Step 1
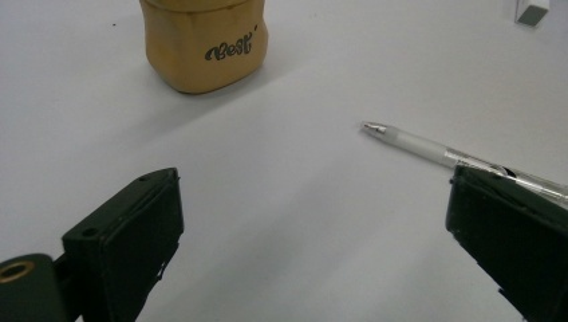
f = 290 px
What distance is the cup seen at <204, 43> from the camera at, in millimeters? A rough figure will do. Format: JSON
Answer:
{"value_mm": 172}
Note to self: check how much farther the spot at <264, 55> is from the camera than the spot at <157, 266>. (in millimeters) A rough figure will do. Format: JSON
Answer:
{"value_mm": 140}
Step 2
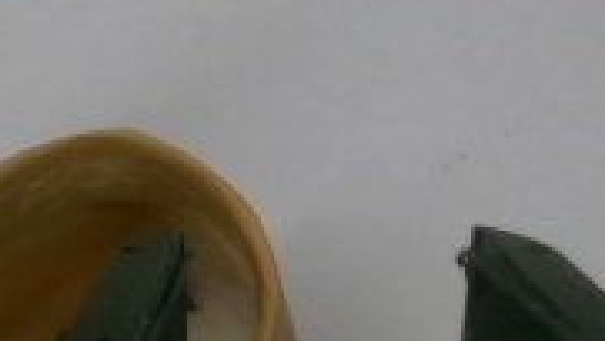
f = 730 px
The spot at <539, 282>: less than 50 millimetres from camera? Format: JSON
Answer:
{"value": false}
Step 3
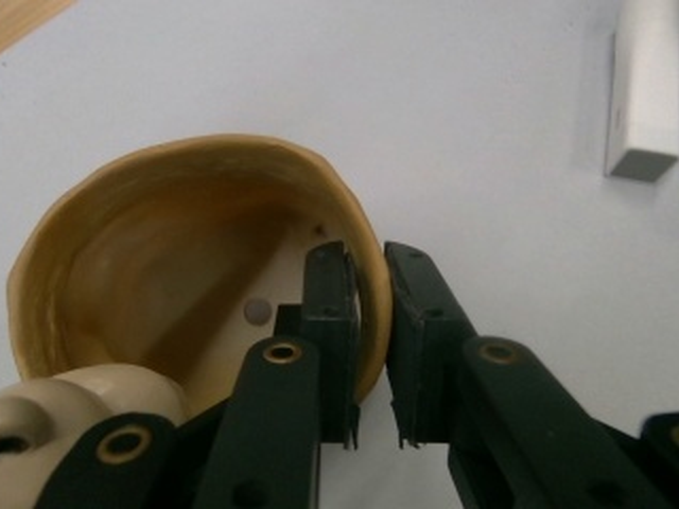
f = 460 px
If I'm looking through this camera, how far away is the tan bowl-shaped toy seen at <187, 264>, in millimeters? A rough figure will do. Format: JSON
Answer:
{"value_mm": 155}
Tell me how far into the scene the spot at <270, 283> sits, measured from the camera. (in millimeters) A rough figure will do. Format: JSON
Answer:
{"value_mm": 162}
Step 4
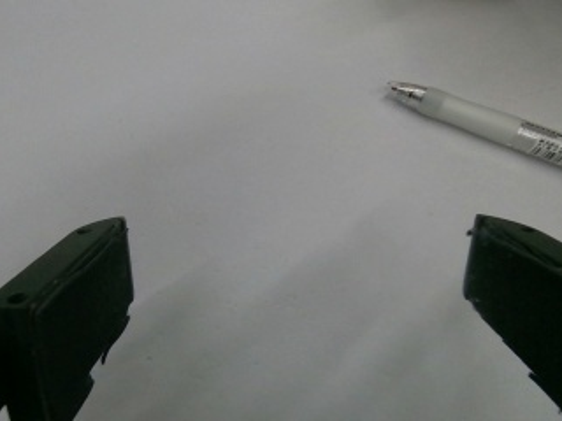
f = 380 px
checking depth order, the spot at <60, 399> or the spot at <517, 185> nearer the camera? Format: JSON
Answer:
{"value": "spot at <60, 399>"}
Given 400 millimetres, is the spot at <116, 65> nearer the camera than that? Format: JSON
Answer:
{"value": true}
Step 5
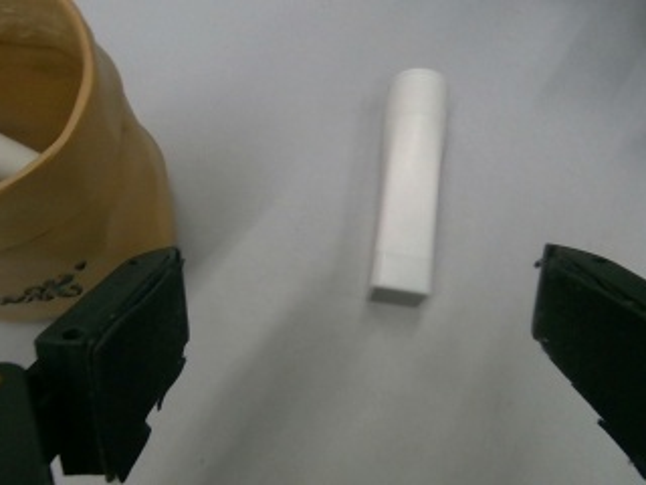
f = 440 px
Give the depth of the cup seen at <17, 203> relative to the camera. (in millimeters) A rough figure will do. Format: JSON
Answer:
{"value_mm": 91}
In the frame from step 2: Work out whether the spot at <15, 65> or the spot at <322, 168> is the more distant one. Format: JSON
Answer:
{"value": "spot at <15, 65>"}
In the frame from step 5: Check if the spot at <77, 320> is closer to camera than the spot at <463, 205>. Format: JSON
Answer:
{"value": true}
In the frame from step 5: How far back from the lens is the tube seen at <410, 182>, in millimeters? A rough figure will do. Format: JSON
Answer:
{"value_mm": 152}
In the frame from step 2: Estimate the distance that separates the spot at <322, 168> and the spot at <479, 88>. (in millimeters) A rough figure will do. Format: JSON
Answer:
{"value_mm": 54}
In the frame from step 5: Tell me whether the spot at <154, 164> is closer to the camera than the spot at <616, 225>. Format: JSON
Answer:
{"value": true}
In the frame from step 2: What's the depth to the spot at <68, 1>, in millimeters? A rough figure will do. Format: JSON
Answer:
{"value_mm": 264}
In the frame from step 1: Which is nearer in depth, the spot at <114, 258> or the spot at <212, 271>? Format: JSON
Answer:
{"value": "spot at <114, 258>"}
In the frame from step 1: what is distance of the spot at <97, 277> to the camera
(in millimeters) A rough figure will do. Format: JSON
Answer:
{"value_mm": 58}
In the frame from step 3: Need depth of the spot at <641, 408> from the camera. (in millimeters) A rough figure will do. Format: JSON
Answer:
{"value_mm": 151}
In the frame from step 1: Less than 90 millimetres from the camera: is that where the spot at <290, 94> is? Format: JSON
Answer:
{"value": false}
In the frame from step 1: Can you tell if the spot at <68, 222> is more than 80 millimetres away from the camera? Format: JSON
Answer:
{"value": true}
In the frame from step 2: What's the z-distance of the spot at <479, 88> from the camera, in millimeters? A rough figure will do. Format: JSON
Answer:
{"value_mm": 224}
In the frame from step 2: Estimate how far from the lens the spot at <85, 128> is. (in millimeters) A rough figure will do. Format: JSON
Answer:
{"value_mm": 232}
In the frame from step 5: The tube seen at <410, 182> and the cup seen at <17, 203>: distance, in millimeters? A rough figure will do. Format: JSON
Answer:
{"value_mm": 114}
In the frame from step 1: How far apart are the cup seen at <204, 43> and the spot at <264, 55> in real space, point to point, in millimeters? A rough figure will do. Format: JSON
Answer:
{"value_mm": 56}
